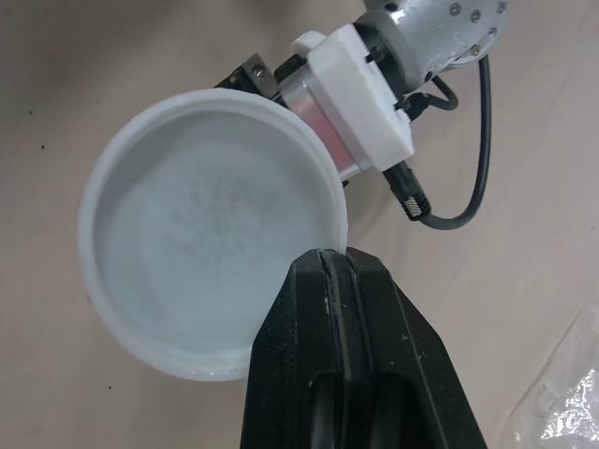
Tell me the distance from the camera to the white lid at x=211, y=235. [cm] around 10.7 centimeters
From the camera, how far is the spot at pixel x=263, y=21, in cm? around 21.7 centimeters
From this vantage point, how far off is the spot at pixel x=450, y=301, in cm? around 33.6 centimeters
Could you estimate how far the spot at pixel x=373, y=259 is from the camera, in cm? around 8.1 centimeters
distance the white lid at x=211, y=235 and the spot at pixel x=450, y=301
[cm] around 29.0 centimeters
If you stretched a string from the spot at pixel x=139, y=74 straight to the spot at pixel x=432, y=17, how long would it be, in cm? around 14.6 centimeters
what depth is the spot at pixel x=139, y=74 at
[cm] around 19.0 centimeters
